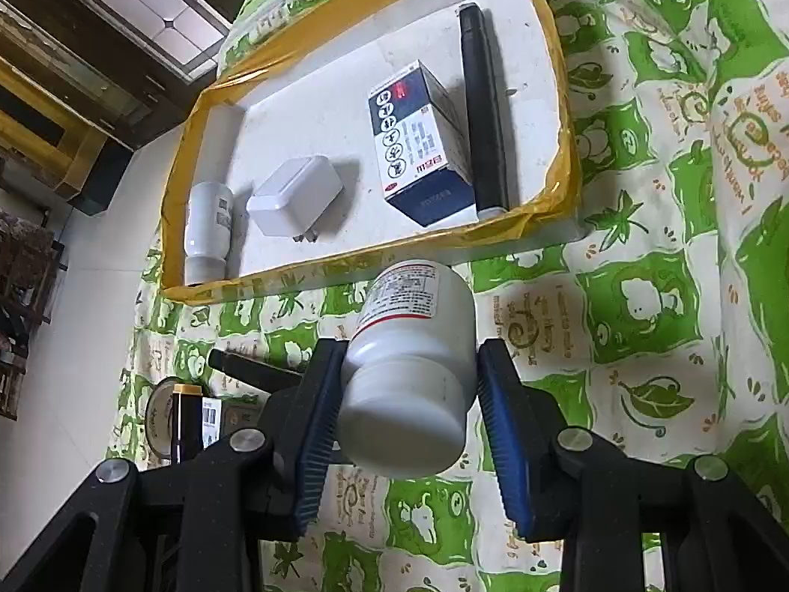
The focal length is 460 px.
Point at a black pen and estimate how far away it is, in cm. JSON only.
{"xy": [481, 117], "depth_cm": 22.3}
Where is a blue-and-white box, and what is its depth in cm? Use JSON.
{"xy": [421, 147], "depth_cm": 20.4}
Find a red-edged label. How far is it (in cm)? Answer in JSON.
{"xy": [405, 294], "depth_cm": 12.1}
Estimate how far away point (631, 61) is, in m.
0.19
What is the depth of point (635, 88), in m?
0.19
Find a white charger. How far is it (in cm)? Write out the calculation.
Pixel: (297, 207)
Edge pixels: (271, 237), (318, 155)
Size in pixels = sqrt((318 - 271)^2 + (237 - 155)^2) = 95 px
Actual size ≈ 5.5 cm
Depth = focal length * actual size / size in pixels = 460 * 5.5 / 95 = 26.6 cm
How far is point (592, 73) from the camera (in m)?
0.21
